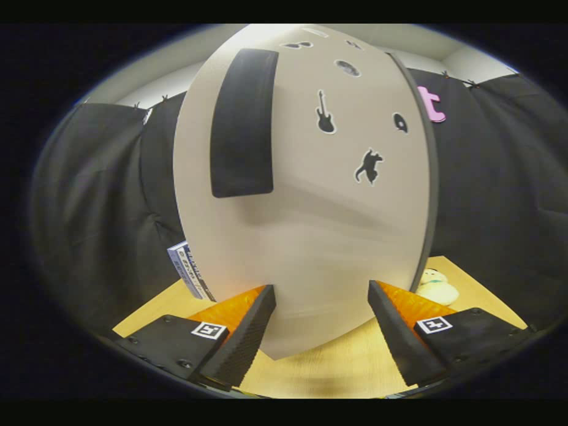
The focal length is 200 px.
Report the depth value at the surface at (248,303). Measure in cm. About 12.5 centimeters.
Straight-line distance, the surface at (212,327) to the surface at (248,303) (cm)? About 4.7 centimeters.
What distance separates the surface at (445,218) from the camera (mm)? About 724 millimeters.
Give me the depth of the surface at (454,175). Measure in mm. About 667 millimeters.
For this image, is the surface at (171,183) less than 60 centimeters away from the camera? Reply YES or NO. NO.
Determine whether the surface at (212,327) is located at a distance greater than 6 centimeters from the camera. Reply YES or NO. YES.
